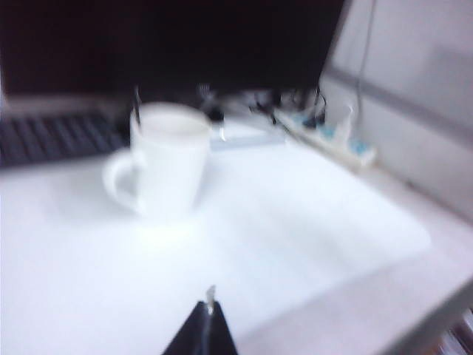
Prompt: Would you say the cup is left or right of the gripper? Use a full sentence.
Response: With the gripper as reference, the cup sits to the left.

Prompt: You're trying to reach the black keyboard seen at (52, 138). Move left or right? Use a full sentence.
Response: Aligning the TCP with the black keyboard requires a shift to the left.

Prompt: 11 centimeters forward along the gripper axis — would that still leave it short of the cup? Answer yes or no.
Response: yes

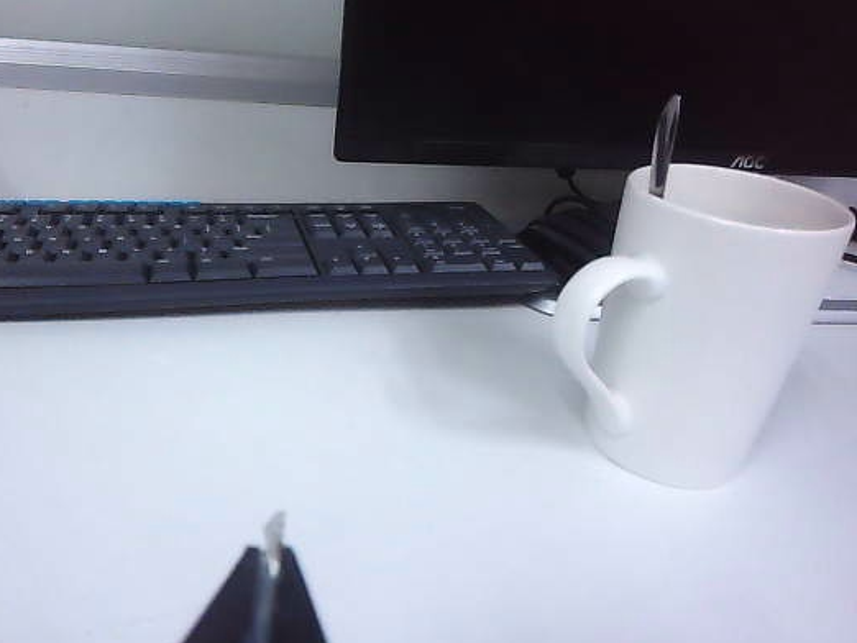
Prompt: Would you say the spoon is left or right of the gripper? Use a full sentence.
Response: With the gripper as reference, the spoon sits to the right.

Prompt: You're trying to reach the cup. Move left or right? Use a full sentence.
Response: Aligning the TCP with the cup requires a shift to the right.

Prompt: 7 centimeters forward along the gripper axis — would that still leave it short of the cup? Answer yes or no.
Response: yes

